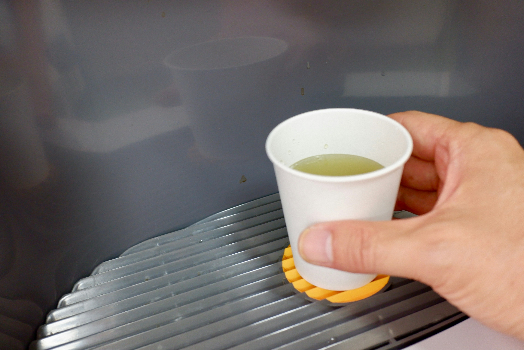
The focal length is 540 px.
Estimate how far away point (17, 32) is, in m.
0.286
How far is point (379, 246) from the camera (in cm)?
24.5
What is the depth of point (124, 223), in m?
0.348
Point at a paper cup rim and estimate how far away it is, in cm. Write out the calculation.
Pixel: (347, 177)
Endpoints: (265, 150), (412, 150)
Apparent span = 412 - 265 = 147 px
Real span ≈ 6.8 cm
Distance from the camera = focal length · real span / apparent span = 540 · 6.8 / 147 = 25.0 cm
